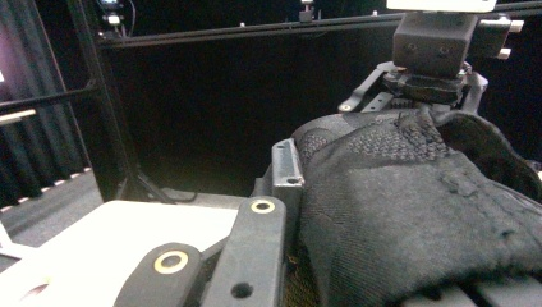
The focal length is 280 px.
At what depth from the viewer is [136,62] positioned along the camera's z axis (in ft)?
4.12

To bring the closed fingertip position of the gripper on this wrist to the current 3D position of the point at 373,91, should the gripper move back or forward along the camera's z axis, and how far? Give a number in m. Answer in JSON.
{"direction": "forward", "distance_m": 0.103}

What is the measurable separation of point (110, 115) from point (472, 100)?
4.782 feet

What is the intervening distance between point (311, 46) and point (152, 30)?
70.4 cm

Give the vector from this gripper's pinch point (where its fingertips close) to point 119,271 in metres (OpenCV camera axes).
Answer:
(-0.253, 0.182, 0.328)

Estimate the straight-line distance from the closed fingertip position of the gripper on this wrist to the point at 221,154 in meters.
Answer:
1.23

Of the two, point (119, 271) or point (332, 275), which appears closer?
point (332, 275)

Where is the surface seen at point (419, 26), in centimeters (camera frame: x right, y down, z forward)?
(9.9, -8.5, 18.4)

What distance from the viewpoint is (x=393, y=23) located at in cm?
83.2

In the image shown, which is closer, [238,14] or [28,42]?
[238,14]

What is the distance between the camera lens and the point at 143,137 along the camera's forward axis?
142.4cm

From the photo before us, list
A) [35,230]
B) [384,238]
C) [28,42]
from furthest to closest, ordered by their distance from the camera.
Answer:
[28,42] > [35,230] > [384,238]

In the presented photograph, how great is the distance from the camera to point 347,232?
0.07 m

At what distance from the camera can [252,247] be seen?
62 millimetres

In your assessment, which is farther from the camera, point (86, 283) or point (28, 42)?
point (28, 42)

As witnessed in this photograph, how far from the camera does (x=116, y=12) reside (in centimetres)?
116.9

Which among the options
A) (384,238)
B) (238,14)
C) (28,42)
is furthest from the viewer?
(28,42)

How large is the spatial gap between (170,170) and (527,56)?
147.6cm

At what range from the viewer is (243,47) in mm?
1071

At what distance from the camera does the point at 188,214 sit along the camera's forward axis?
0.59 meters

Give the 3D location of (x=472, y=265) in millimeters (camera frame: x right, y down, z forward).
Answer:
(40, 22, 54)

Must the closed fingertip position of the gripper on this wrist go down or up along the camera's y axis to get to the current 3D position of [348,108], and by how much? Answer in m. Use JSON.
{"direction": "up", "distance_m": 0.040}

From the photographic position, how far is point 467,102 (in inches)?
7.11

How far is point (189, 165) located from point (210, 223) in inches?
35.81

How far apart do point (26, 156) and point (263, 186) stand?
2.58m

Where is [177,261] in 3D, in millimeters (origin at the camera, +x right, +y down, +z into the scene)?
(-21, 24, 62)

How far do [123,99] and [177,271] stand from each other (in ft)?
4.96
